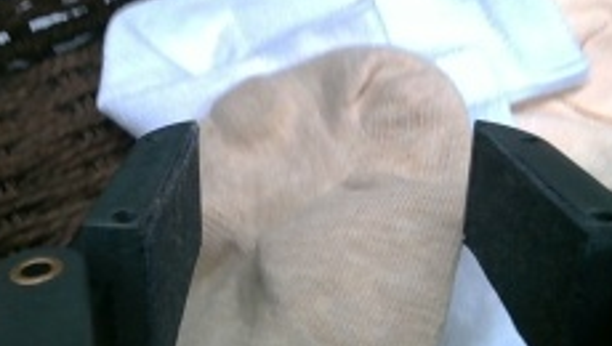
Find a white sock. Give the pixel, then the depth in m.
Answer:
(456,1), 0.194 m

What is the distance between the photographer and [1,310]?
6.0 cm

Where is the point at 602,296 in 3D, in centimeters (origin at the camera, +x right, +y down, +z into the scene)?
(3.5, 1.4, 7.0)

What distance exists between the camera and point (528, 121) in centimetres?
18.3

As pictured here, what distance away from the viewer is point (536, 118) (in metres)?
0.18

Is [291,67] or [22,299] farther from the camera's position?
[291,67]

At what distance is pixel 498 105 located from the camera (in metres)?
0.17

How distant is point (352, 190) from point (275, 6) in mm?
95

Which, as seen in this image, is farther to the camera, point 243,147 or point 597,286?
point 243,147

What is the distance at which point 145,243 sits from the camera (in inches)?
2.74

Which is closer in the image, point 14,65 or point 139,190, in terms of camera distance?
point 139,190

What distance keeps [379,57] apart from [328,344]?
7.4 cm

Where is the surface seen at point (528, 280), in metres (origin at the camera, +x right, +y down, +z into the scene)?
(0.030, 0.014, 0.081)

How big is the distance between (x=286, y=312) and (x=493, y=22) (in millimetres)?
129

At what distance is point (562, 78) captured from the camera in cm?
18.2

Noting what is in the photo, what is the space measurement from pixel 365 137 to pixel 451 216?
3.4 centimetres

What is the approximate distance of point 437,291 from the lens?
0.348 feet

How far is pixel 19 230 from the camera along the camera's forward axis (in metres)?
0.16
